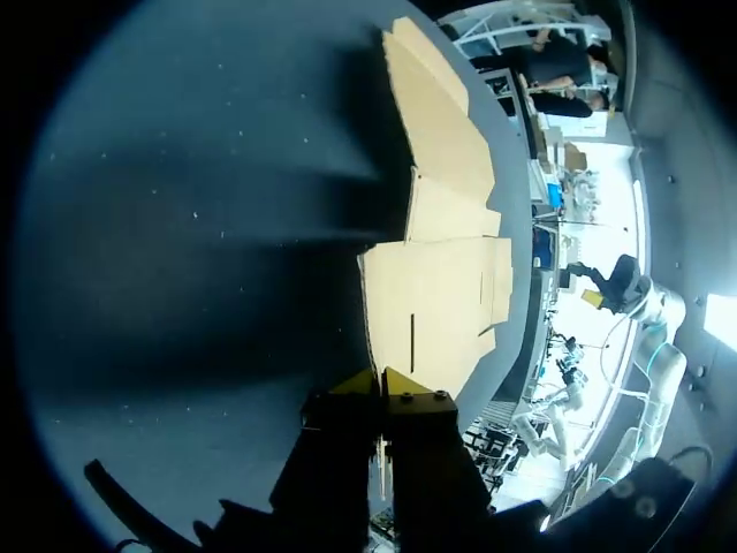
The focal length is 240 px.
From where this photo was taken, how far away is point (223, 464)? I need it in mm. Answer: 86 mm
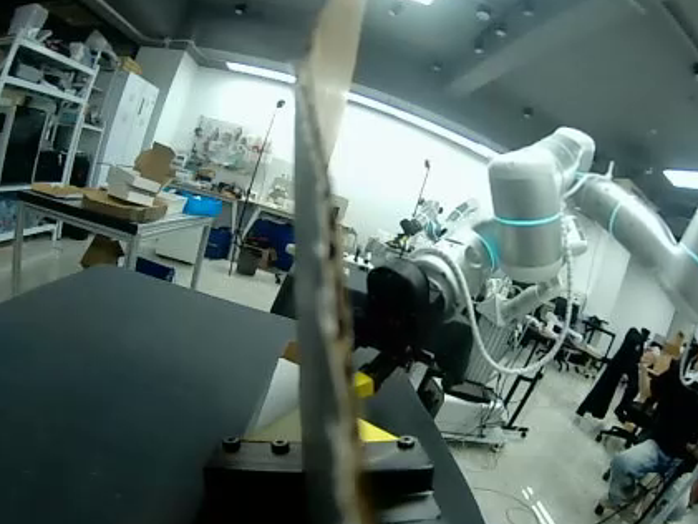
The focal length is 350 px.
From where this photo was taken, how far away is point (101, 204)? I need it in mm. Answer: 1103 mm
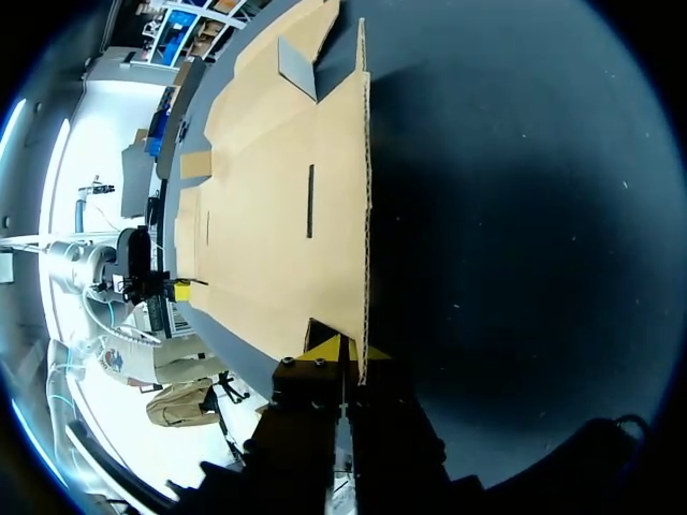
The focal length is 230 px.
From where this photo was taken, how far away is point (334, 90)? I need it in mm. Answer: 114 mm
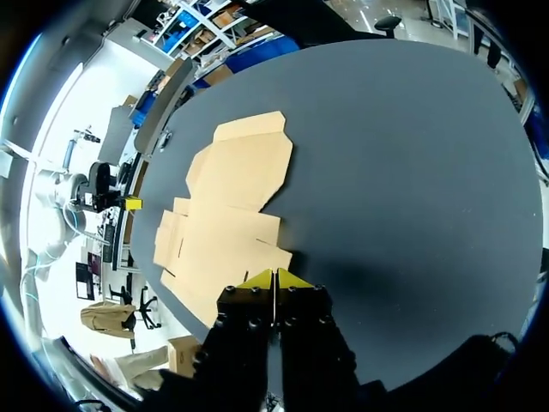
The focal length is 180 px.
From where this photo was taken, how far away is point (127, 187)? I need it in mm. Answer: 1031 mm
